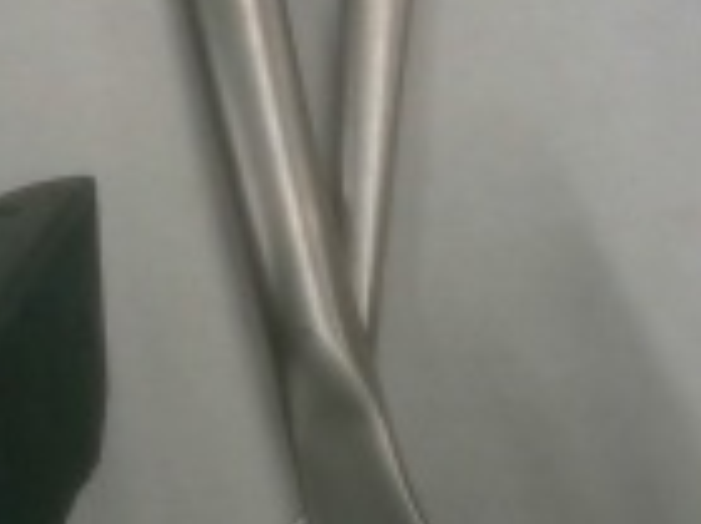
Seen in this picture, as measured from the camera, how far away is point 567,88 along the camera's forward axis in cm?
13.6

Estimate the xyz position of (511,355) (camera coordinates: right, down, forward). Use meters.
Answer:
(0.019, 0.011, 0.133)

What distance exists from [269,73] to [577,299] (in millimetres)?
46

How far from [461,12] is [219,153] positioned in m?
0.035

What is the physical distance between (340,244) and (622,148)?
0.122 feet

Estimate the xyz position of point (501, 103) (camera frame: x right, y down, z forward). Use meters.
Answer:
(0.019, -0.020, 0.136)

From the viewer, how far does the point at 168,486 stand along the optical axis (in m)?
0.132

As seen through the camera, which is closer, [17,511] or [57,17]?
[17,511]

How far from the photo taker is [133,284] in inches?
5.29

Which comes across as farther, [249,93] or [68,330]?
[249,93]

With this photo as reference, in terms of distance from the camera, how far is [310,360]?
12.5cm

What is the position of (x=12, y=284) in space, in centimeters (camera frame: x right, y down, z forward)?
(-2.4, 0.2, 7.8)

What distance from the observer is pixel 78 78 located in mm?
137

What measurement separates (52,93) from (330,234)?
4.0cm

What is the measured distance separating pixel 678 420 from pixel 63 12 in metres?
0.091

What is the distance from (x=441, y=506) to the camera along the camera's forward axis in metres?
0.131

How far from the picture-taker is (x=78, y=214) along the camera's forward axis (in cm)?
9.0

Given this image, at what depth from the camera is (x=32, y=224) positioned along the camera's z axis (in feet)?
0.282

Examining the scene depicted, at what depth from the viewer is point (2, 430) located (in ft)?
0.240

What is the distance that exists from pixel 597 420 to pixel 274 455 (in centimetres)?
3.8
